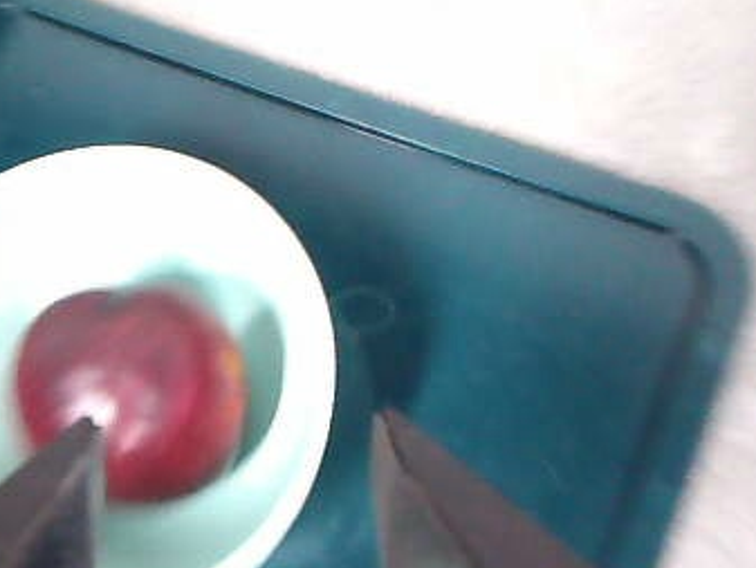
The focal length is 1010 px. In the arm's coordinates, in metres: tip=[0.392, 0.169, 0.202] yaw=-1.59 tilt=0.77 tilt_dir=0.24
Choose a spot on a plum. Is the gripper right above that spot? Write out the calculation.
Plum: pixel (137, 360)
Where the gripper would land: (380, 532)
Gap right in the picture: about -0.051 m
Gap up in the picture: about 0.036 m
Picture right, in the arm's axes = (cos(yaw), sin(yaw)) = (cos(-1.59), sin(-1.59)) = (-0.019, -1.000)
Picture up, in the arm's axes = (-sin(yaw), cos(yaw)) = (1.000, -0.019)
Move = gap right * picture right + gap up * picture up = -0.051 * (-0.019, -1.000) + 0.036 * (1.000, -0.019) = (0.037, 0.050) m
New position = tip + move = (0.392, 0.169) + (0.037, 0.050) = (0.429, 0.219) m
Length of the move = sqrt(0.037^2 + 0.050^2) = 0.062 m
Lined up (within 0.02 m)? 0.062 >= 0.02, so no
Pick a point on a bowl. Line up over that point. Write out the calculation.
Bowl: pixel (108, 214)
Where the gripper would land: (380, 532)
Gap right in the picture: about -0.069 m
Gap up in the picture: about 0.084 m
Picture right, in the arm's axes = (cos(yaw), sin(yaw)) = (cos(-1.59), sin(-1.59)) = (-0.019, -1.000)
Picture up, in the arm's axes = (-sin(yaw), cos(yaw)) = (1.000, -0.019)
Move = gap right * picture right + gap up * picture up = -0.069 * (-0.019, -1.000) + 0.084 * (1.000, -0.019) = (0.085, 0.067) m
New position = tip + move = (0.392, 0.169) + (0.085, 0.067) = (0.477, 0.236) m
Length of the move = sqrt(0.085^2 + 0.067^2) = 0.108 m
Lined up to begin with (within 0.02 m)? 0.108 >= 0.02, so no
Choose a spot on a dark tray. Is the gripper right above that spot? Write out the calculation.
Dark tray: pixel (541, 304)
Where the gripper would land: (380, 532)
Gap right in the picture: about 0.049 m
Gap up in the picture: about 0.062 m
Picture right, in the arm's axes = (cos(yaw), sin(yaw)) = (cos(-1.59), sin(-1.59)) = (-0.019, -1.000)
Picture up, in the arm's axes = (-sin(yaw), cos(yaw)) = (1.000, -0.019)
Move = gap right * picture right + gap up * picture up = 0.049 * (-0.019, -1.000) + 0.062 * (1.000, -0.019) = (0.061, -0.050) m
New position = tip + move = (0.392, 0.169) + (0.061, -0.050) = (0.453, 0.119) m
Length of the move = sqrt(0.061^2 + (-0.050)^2) = 0.079 m
Lined up (within 0.02 m)? 0.079 >= 0.02, so no
